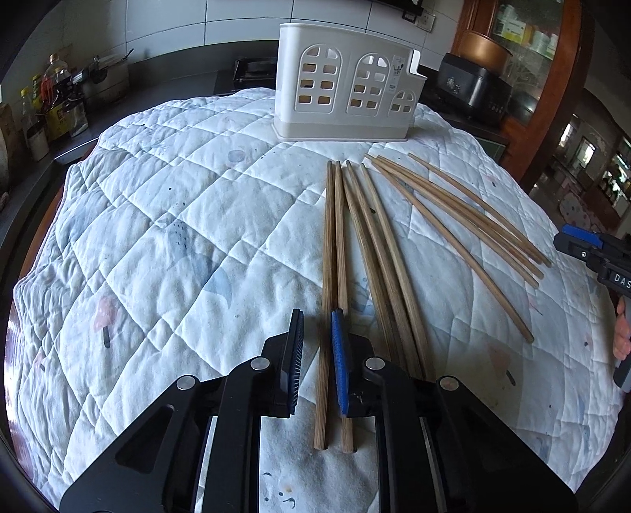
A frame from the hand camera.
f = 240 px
- At what distance from the camera does the surface at (405, 379) appear? Tell me briefly.
- Looks like 6.7 centimetres.
- What's the depth to the surface at (285, 157)? Tell me briefly.
- Approximately 23.9 centimetres.
- What's the range from the camera to the surface at (462, 329)? Tell me briefly.
- About 14.2 centimetres.
- From the viewpoint of this shot, is the surface at (271, 86) under 36 centimetres away? Return a boolean.
- false
- Pick the farther one: the surface at (337, 93) or the surface at (344, 273). Tell me briefly.
- The surface at (337, 93) is more distant.
- So how far away from us is the surface at (207, 292) in this picture? Tell me briefly.
- Its depth is about 13.7 centimetres.
- Tell me how far it is between the surface at (337, 93) and the surface at (405, 379). Tell me briefly.
- approx 27.6 centimetres
